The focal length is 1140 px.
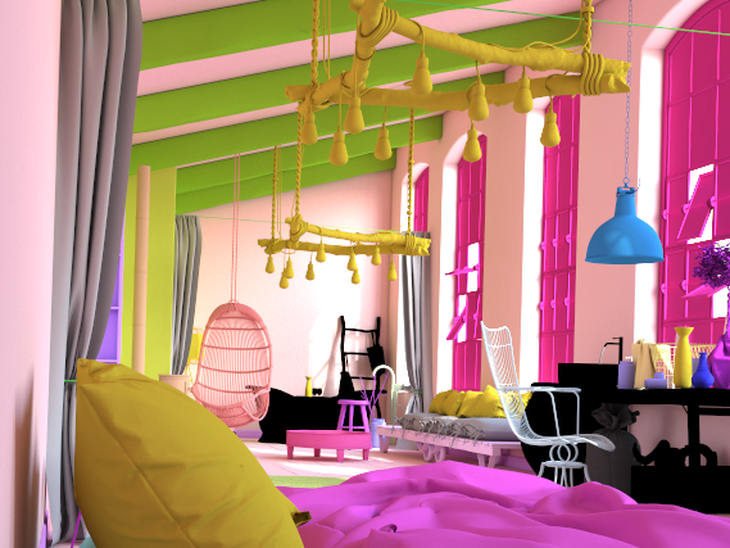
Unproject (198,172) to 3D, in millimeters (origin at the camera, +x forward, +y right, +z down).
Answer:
(13476, -1974, -1196)

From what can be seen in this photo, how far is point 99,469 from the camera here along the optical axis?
226cm

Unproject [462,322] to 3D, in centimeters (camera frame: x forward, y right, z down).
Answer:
(1371, 115, 59)

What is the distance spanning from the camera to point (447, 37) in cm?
559

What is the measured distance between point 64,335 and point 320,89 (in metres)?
2.09

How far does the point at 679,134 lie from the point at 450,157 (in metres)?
5.09

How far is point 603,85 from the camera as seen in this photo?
592cm

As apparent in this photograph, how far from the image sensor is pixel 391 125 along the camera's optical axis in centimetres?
1412

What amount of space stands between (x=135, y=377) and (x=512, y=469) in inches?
348

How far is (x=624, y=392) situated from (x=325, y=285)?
848 cm

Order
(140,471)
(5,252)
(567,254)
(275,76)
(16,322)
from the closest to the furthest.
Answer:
(5,252) → (16,322) → (140,471) → (275,76) → (567,254)

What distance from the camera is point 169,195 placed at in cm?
1231

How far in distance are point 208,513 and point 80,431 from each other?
1.04 ft

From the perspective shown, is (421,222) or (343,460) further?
(421,222)

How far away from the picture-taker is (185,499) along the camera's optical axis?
90.2 inches

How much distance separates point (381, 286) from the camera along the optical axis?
16216mm

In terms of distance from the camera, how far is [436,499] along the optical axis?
341 centimetres

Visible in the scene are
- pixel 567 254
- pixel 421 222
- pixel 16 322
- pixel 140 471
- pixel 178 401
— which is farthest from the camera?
pixel 421 222

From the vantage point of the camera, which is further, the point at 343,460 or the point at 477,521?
the point at 343,460

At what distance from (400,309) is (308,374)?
1560mm

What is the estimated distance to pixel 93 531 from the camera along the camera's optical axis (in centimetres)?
246

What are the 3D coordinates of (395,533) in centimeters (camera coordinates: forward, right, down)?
(267, 7, 61)

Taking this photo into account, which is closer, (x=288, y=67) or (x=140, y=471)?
(x=140, y=471)
